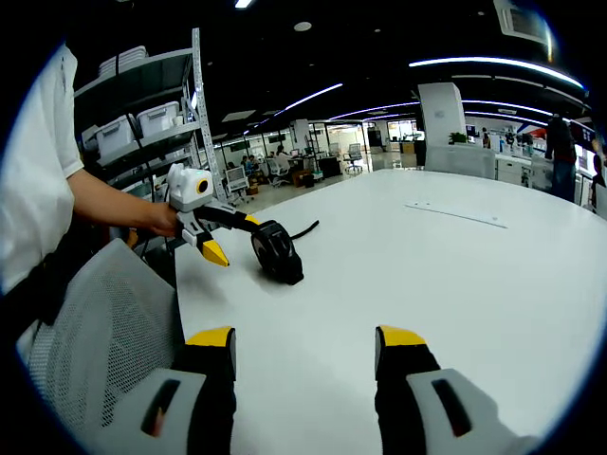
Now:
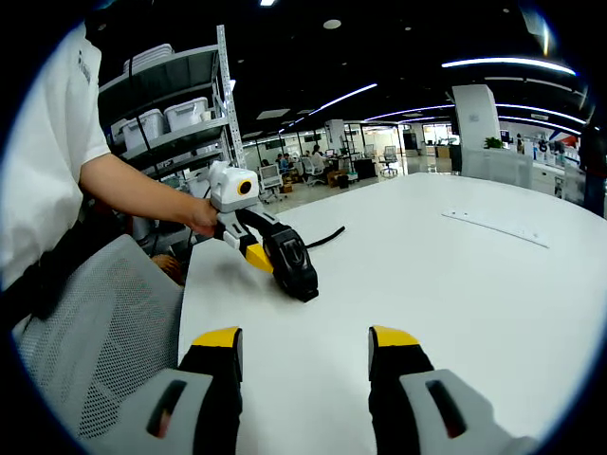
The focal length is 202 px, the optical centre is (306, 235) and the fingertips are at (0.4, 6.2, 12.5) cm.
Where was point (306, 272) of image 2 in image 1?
[292, 259]
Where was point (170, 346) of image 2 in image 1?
[173, 344]
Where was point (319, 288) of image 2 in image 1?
[303, 273]
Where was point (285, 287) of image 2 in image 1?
[274, 274]
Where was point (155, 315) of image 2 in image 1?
[156, 315]
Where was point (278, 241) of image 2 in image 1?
[266, 233]
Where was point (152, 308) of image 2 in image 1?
[152, 309]
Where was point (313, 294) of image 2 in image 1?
[299, 277]
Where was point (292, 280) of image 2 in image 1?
[280, 266]
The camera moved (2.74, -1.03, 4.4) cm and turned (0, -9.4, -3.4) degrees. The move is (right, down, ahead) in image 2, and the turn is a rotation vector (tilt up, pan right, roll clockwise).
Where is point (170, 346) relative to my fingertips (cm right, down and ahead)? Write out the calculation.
Same point in image 1: (173, 344)
Lens distortion: too large to triangulate
Estimated depth ≈ 21.0 cm
Right of the camera ≈ -19.9 cm
Down from the camera ≈ 16.3 cm
From the fingertips = (right, down, depth) − fingertips = (-19.9, 16.3, 21.0) − (0.4, 6.2, 12.5) = (-20.3, 10.1, 8.5) cm
Between the fingers? no
